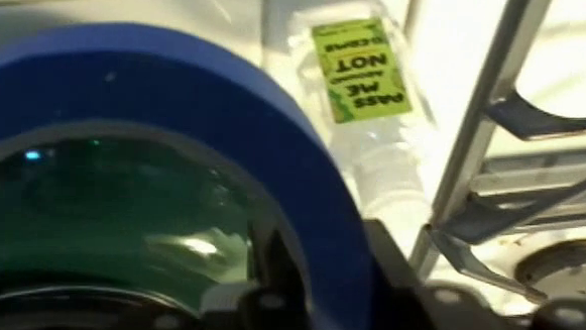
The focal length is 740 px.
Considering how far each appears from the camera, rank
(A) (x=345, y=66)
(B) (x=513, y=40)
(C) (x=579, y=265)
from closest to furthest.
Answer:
(A) (x=345, y=66) → (B) (x=513, y=40) → (C) (x=579, y=265)

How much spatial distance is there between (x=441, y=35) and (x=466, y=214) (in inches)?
7.16

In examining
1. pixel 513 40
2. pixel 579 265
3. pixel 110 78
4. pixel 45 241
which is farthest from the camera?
pixel 579 265

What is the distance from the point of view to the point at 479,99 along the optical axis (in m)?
0.384

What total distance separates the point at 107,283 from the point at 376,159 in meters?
0.111

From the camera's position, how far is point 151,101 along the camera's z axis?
124 mm

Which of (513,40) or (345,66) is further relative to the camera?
(513,40)

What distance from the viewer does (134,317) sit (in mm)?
119

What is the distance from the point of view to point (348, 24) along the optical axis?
0.300 meters

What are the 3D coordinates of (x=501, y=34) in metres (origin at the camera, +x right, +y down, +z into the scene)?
(0.091, -0.058, 0.348)

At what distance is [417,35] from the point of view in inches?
13.05

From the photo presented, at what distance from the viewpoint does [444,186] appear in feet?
1.515

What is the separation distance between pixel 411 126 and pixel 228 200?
78mm

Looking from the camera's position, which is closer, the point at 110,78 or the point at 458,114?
the point at 110,78

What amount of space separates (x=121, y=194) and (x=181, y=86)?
0.162 meters

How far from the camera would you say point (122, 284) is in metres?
0.279

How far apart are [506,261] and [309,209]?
0.473 meters

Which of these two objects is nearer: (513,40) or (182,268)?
(182,268)

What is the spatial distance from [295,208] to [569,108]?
33.4 centimetres

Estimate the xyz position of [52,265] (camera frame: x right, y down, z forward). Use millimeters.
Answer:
(-90, 38, 267)

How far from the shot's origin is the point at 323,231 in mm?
140

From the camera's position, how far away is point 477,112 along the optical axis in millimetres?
392

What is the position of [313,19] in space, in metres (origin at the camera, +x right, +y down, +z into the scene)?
(0.007, -0.058, 0.300)
